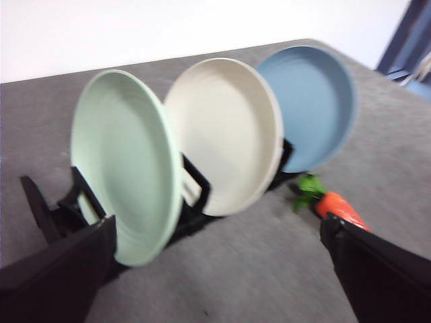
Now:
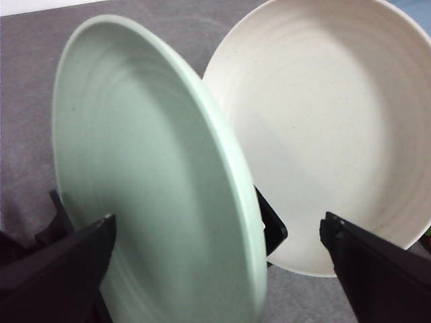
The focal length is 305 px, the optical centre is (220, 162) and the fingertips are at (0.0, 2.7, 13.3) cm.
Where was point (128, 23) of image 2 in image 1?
[123, 72]
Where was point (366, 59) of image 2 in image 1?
[246, 94]
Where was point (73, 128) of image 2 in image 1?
[85, 134]
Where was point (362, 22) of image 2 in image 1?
[241, 75]
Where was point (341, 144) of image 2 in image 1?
[239, 140]
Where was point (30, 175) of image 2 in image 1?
[48, 175]
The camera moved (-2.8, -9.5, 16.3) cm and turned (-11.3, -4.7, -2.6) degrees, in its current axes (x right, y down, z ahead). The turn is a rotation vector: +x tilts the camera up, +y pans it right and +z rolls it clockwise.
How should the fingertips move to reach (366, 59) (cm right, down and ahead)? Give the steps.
Same point in image 1: (246, 94)
Lens distortion: small
Corrected for the turn = (246, 94) rotated by (11.3, 4.7, 2.6) degrees = (279, 28)
Shift in x = 279 - 366 = -87 px
Pixels from centre = 279 - 220 = 59 px
Depth = (focal length · move right - pixels from centre · move ahead) / shift = (305 · (-2.8) - 59 · 16.3) / (-87) = (-854 - 961.7) / (-87) = -1815.7 / (-87) = 20.9 cm
Right of the camera = (x - centre x) · depth / focal length = (366 - 220) · 20.9 / 305 = 10.0 cm
Down from the camera = (y - centre y) · depth / focal length = (59 - 162) · 20.9 / 305 = -7.1 cm
From the fingertips = (right, down, depth) - fingertips = (10.0, -7.1, 20.9) - (0.0, 2.7, 13.3) = (10.0, -9.8, 7.6) cm
Is that point where the fingertips would close? no
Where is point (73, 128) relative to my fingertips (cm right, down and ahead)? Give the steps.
Same point in image 1: (85, 134)
Lens distortion: small
Corrected for the turn = (85, 134) rotated by (11.3, 4.7, 2.6) degrees = (112, 68)
Shift in y = 68 - 128 = -60 px
Pixels from centre = 68 - 162 = -94 px
Depth = (focal length · move down - pixels from centre · move ahead) / shift = (305 · (-9.5) - (-94) · 16.3) / (-60) = (-2897.5 - (-1532.2)) / (-60) = -1365.3 / (-60) = 22.8 cm
Right of the camera = (x - centre x) · depth / focal length = (73 - 220) · 22.8 / 305 = -11.0 cm
Down from the camera = (y - centre y) · depth / focal length = (128 - 162) · 22.8 / 305 = -2.5 cm
From the fingertips = (right, down, depth) - fingertips = (-11.0, -2.5, 22.8) - (0.0, 2.7, 13.3) = (-11.0, -5.2, 9.5) cm
Is that point where the fingertips would close? no
